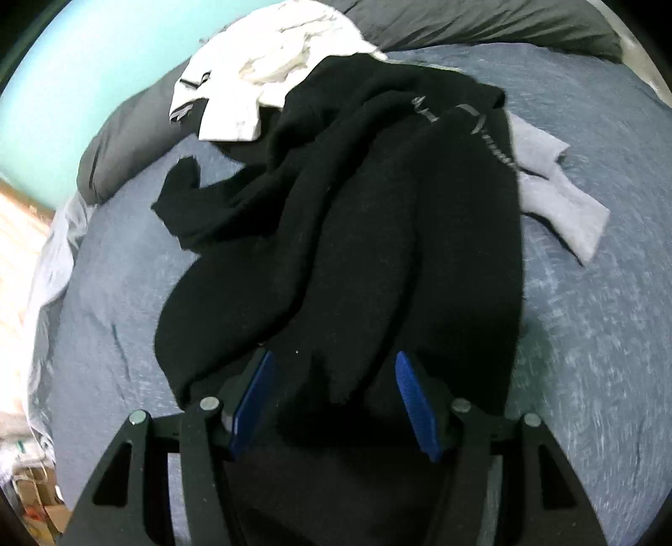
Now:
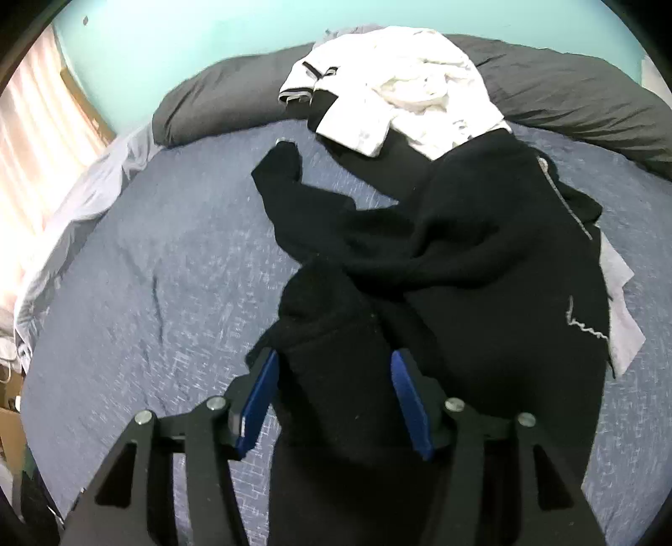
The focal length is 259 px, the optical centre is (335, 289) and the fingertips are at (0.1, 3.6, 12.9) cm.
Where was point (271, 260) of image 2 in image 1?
[185, 271]
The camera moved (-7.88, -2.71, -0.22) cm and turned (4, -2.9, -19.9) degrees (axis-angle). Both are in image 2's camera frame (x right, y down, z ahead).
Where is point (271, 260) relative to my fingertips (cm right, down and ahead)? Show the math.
In image 1: (185, 271)
Lens distortion: too large to triangulate
Estimated depth ≈ 29.5 cm
Right of the camera ≈ -7.5 cm
Down from the camera ≈ -3.4 cm
From the fingertips = (right, down, depth) − fingertips = (-7.5, -3.4, 29.5) − (0.1, 3.6, 12.9) = (-7.6, -7.0, 16.6) cm
Would closing now pinch that exact spot? no
